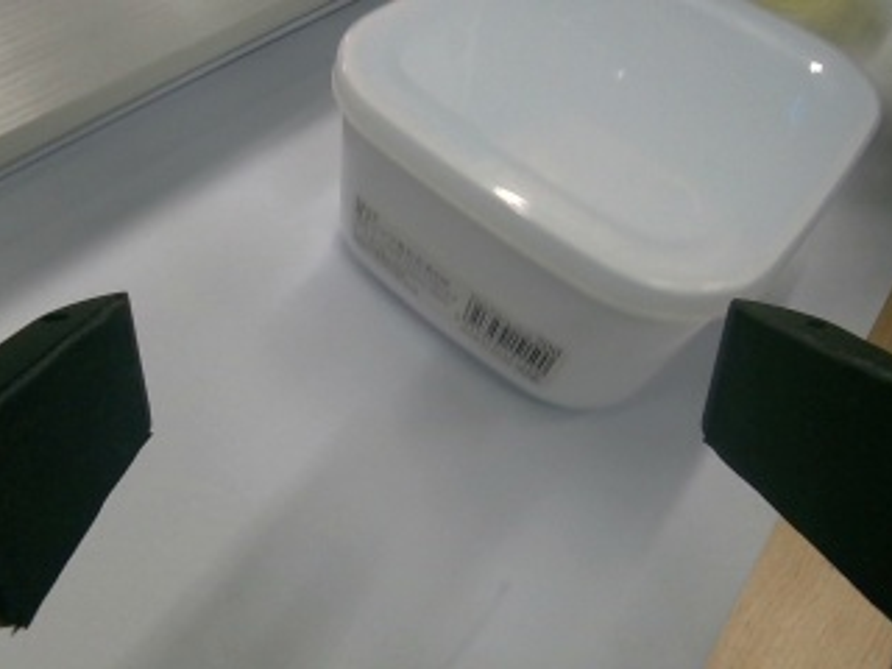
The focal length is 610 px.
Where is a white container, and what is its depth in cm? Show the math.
Location: (603, 146)
Edge pixels: (344, 203), (823, 203)
Size in the image = 823 - 344 = 479 px
Real size ≈ 11.5 cm
Depth = focal length · real size / size in the image = 610 · 11.5 / 479 = 14.6 cm
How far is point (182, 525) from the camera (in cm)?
14.3
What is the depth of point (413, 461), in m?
0.159
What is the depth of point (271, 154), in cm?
21.4
